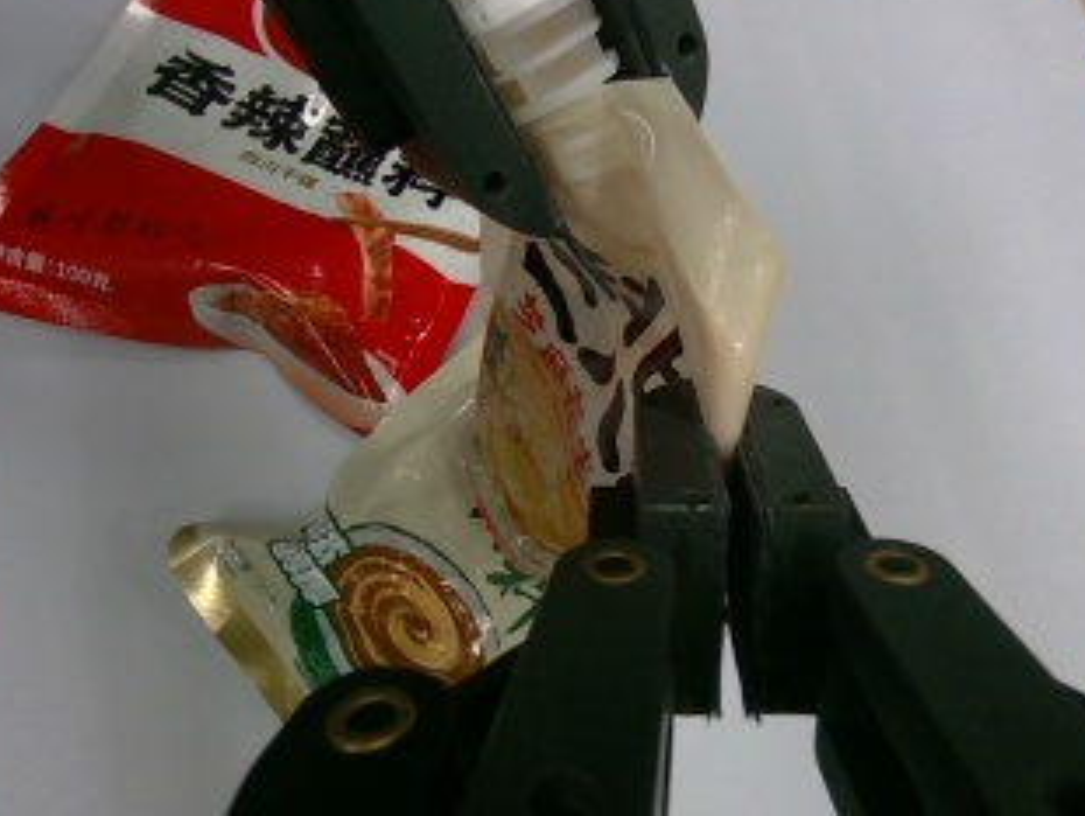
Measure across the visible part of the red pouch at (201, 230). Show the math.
Real size ≈ 15.5 cm
Endpoints: (55, 109), (400, 395)
Size in pixels = √((400 - 55)² + (395 - 109)²) = 448 px
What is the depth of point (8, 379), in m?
0.235
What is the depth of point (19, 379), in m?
0.235
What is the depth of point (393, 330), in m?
0.247
